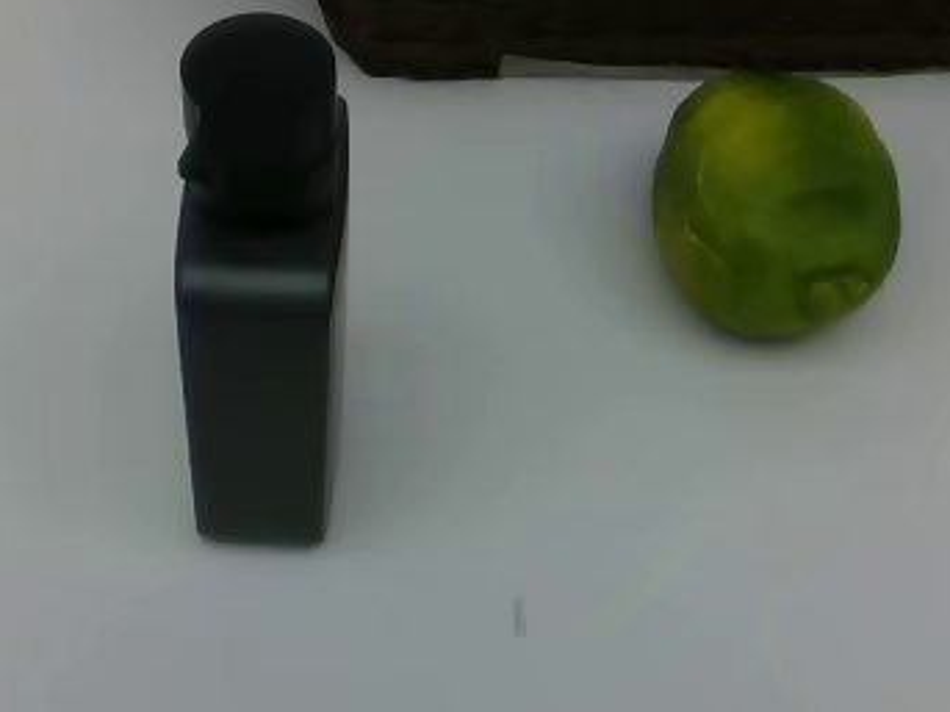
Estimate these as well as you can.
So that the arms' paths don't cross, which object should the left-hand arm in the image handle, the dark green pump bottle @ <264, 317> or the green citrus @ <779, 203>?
the dark green pump bottle
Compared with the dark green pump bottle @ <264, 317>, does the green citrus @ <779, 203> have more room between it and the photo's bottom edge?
yes
